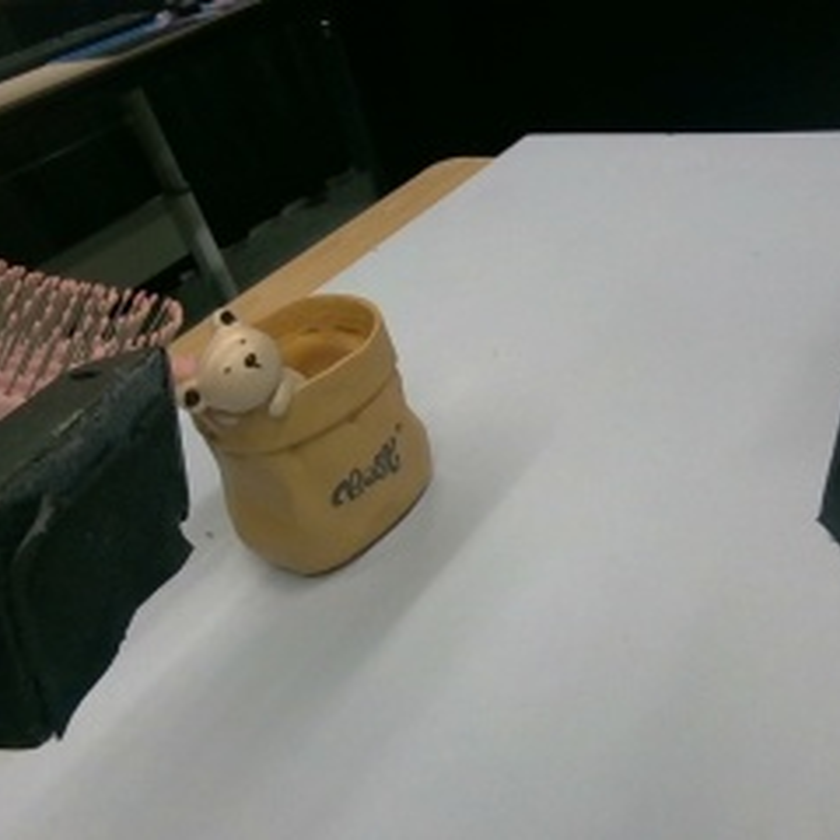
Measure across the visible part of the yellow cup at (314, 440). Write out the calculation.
Physical size ≈ 10.1 cm
Endpoints: (268, 318), (358, 553)
Size in the image = √((358 - 268)² + (553 - 318)²) = 252 px
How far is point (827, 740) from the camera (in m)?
0.198
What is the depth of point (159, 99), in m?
2.052
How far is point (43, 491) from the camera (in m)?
0.071
